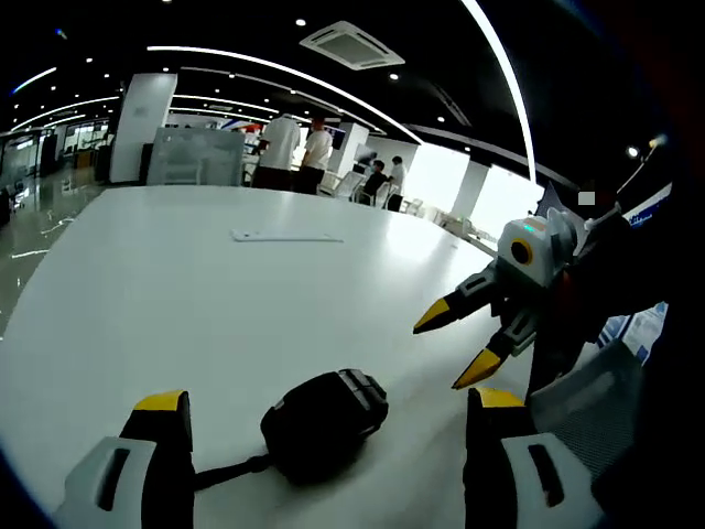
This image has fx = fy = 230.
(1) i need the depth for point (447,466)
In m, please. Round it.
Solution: 0.15 m
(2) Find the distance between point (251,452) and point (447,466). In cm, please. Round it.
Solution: 18 cm
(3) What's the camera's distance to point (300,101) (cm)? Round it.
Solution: 493 cm
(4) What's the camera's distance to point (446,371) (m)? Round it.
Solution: 0.28 m
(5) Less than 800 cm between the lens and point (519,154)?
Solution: yes
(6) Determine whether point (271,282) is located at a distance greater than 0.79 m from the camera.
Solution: no
